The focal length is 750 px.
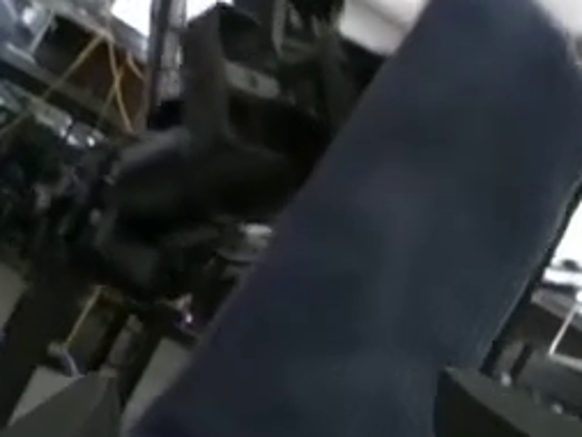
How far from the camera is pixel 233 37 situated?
289mm

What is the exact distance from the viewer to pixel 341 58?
316 mm

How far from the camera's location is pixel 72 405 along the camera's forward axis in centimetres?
8.8

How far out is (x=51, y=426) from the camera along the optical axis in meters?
0.081

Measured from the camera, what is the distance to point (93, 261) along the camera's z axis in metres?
0.384

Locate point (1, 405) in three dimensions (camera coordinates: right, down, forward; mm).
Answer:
(-254, 164, 620)

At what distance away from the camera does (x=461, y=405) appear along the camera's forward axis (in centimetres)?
9.9

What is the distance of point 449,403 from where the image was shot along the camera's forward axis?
103 mm

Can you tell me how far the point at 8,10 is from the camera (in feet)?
4.604
